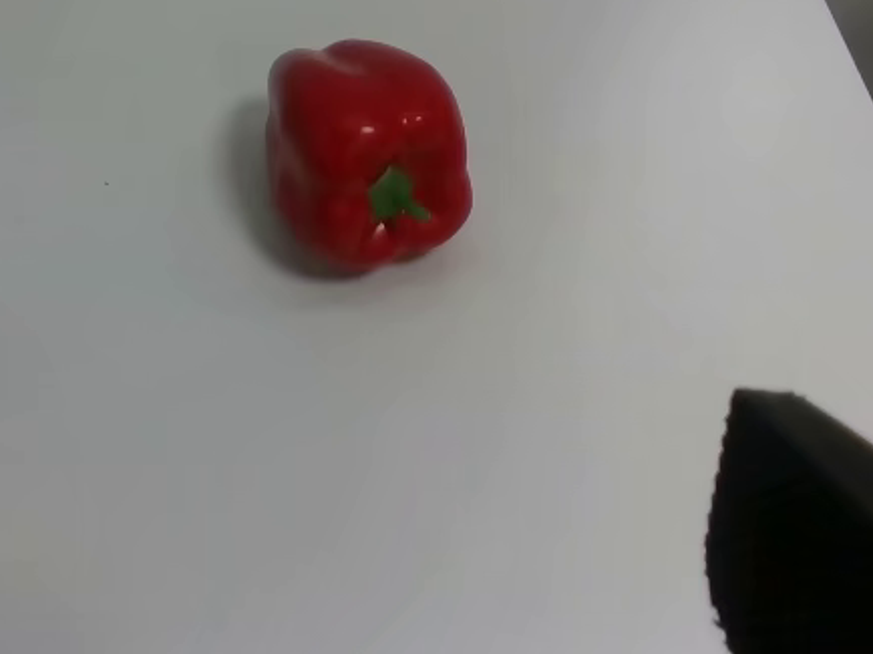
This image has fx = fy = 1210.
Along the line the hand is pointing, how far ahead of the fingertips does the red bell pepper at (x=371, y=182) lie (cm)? 30.5 cm
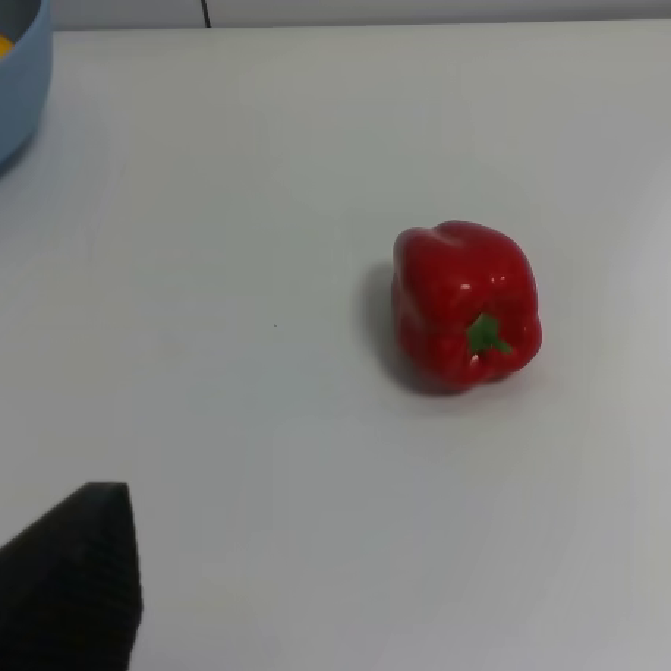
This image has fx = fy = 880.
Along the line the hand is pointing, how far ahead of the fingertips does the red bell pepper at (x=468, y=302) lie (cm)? 30.3 cm
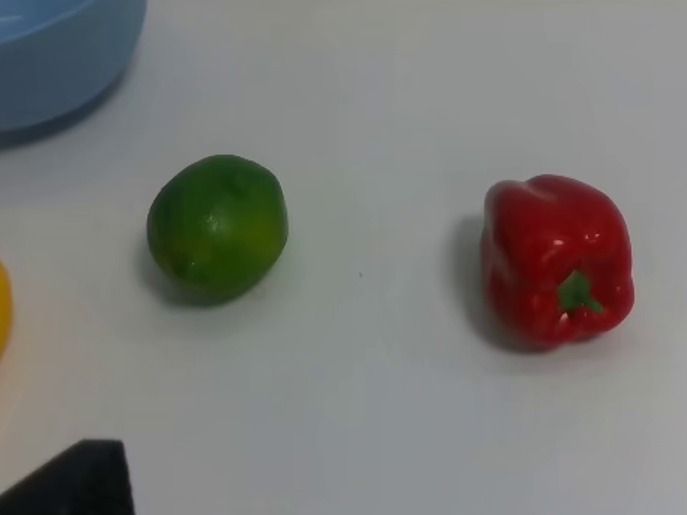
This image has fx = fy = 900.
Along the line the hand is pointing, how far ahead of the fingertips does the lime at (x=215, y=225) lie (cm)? 32.0 cm
